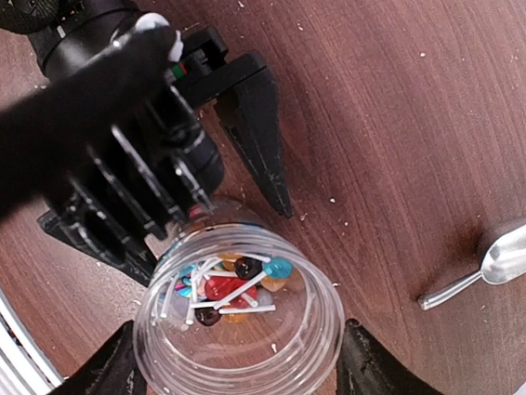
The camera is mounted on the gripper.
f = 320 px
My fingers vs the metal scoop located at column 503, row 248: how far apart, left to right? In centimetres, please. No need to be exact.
right 25 cm
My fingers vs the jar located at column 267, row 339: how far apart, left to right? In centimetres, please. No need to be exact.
right 2 cm
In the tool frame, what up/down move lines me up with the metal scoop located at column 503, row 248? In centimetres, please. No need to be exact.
down 7 cm
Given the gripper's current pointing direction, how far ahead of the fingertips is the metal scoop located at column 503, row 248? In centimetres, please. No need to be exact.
11 cm
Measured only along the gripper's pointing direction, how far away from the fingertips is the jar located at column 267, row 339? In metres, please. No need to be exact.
0.08 m
